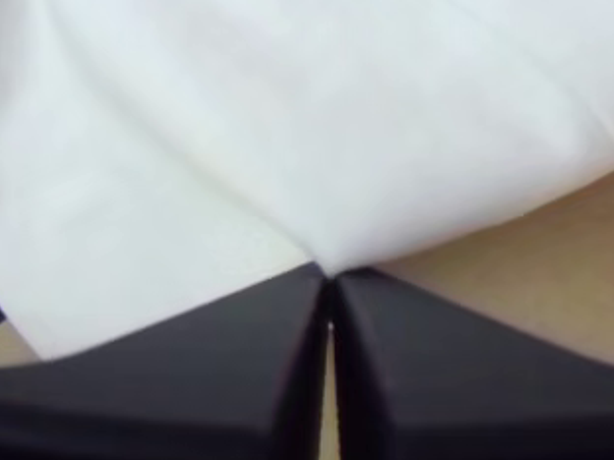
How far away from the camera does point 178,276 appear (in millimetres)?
162

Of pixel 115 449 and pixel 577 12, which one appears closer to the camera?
pixel 115 449

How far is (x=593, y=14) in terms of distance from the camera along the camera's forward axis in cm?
10.6

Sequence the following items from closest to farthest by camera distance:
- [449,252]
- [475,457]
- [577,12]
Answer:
[475,457], [577,12], [449,252]

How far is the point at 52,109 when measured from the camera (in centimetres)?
16.6

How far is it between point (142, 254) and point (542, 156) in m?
0.10

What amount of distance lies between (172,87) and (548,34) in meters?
0.08

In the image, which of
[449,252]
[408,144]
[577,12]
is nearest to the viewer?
[577,12]

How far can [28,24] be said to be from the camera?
163mm

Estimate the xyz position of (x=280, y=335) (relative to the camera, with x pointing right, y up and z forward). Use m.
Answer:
(-0.003, -0.011, 0.070)

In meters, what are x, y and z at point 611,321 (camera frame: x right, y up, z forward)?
(0.070, -0.024, 0.146)

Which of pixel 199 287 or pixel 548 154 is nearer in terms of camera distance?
pixel 548 154

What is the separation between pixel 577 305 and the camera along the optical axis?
0.488 feet

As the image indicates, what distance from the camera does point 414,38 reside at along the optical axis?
0.12 m

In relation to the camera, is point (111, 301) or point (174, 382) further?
point (111, 301)

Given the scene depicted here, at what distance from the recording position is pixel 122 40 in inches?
5.89

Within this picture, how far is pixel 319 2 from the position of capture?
0.13m

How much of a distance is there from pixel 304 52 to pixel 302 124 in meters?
0.01

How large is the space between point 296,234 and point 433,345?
8.2cm

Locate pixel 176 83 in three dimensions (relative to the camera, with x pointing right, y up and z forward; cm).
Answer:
(-2.9, 3.2, 14.6)

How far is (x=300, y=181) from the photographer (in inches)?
5.52

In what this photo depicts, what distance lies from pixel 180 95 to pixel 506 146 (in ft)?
0.24

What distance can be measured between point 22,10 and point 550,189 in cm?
13.8
